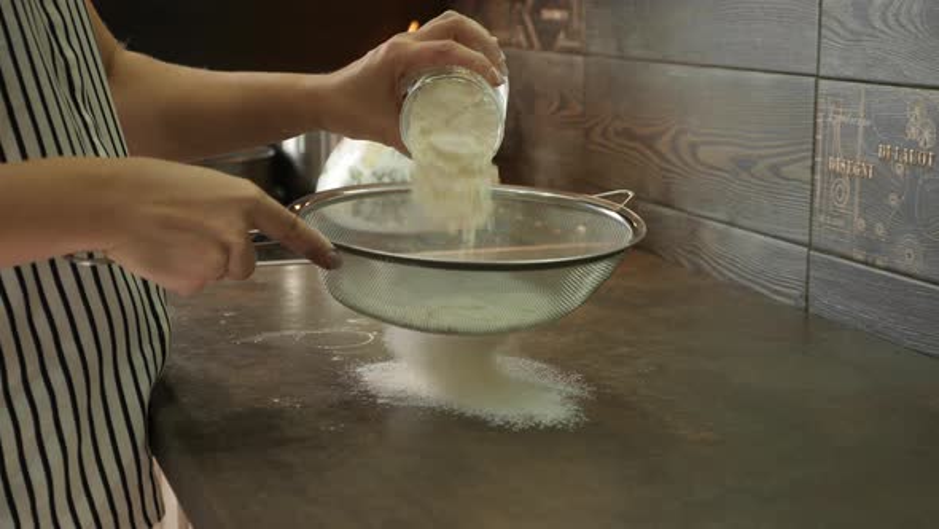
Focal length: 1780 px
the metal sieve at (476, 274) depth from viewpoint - 112.2cm
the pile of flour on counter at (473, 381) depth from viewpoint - 116.9cm
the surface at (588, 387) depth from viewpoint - 115.7cm
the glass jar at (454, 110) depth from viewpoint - 121.8cm
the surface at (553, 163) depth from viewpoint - 174.2cm
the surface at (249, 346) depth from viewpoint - 125.3cm
